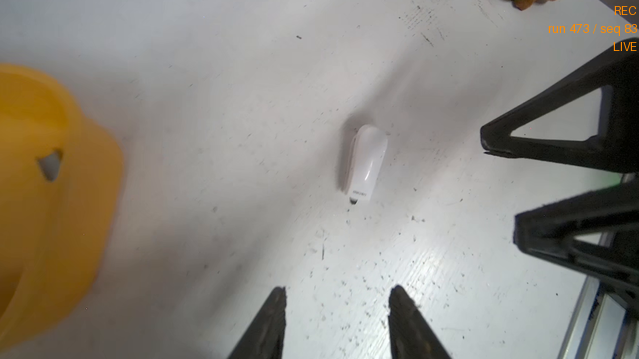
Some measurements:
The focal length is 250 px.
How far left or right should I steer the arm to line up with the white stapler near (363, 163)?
right: 2.5 centimetres
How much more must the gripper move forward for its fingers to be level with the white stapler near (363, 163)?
12.4 centimetres
